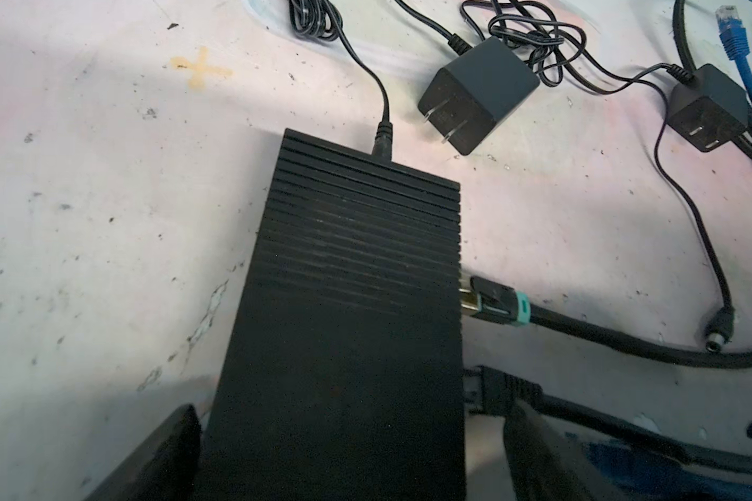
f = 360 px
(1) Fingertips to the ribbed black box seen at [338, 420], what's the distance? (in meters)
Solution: 0.011 meters.
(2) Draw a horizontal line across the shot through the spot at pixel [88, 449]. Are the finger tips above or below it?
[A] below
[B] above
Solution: B
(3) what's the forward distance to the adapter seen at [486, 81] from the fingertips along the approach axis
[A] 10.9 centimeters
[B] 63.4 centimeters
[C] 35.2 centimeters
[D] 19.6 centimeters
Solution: A
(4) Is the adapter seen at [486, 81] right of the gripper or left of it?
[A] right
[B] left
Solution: A
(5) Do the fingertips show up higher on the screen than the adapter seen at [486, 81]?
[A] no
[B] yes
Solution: A
